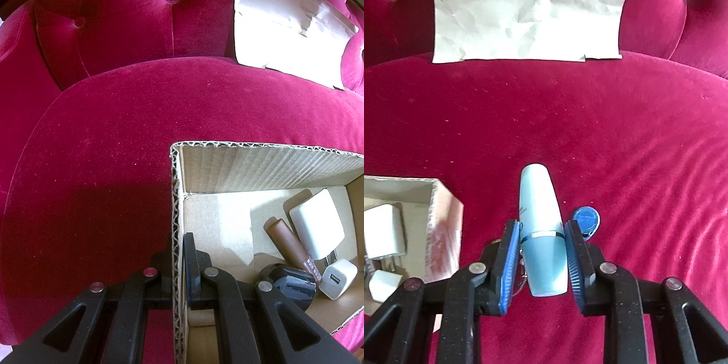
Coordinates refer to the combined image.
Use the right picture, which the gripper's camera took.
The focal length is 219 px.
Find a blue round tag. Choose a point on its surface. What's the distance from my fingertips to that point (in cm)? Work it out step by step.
Where the fingertips would meet: pixel (545, 229), depth: about 12.9 cm
Blue round tag: pixel (585, 218), depth: about 20.2 cm
Forward = object depth - fingertip depth = 20.2 - 12.9 = 7.3 cm
Right of the fingertips: about 3.9 cm
Down from the fingertips: about 1.0 cm
Straight-line distance = sqrt(forward^2 + right^2 + down^2) = sqrt(7.3^2 + 3.9^2 + 1.0^2) = 8.3 cm
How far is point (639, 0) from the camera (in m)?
0.256
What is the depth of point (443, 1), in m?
0.242
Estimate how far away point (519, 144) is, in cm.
23.6
